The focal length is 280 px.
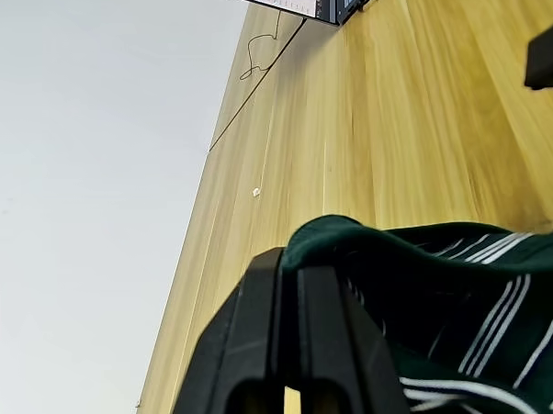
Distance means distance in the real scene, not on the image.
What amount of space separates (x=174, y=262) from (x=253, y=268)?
31.60 inches

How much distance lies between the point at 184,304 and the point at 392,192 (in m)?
0.553

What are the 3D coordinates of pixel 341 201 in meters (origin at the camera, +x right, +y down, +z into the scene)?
(0.076, -0.006, 0.324)

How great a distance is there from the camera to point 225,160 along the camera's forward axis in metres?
0.801

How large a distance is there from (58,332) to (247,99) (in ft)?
2.450

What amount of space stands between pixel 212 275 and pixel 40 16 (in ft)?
2.820

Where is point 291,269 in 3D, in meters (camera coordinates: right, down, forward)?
(0.004, 0.018, 0.077)

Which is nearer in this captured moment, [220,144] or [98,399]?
[98,399]

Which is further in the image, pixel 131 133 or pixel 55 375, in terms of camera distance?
pixel 131 133

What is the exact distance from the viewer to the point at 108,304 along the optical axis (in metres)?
0.693

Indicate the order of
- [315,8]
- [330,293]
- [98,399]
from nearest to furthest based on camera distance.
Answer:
[330,293], [315,8], [98,399]

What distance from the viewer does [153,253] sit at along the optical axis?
0.790 meters

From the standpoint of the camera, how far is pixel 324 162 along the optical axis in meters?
0.381

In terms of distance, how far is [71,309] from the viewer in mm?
643

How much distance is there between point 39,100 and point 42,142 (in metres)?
0.115

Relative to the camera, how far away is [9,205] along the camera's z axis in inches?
25.27

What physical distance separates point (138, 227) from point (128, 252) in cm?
7.6

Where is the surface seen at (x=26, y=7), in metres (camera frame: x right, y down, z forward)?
(-0.669, -0.533, 0.773)

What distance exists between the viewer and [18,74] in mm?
726

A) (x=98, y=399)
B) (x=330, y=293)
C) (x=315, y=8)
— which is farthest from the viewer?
(x=98, y=399)

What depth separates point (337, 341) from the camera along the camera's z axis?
56 millimetres

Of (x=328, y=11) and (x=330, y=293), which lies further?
(x=328, y=11)

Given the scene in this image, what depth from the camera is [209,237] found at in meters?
0.670
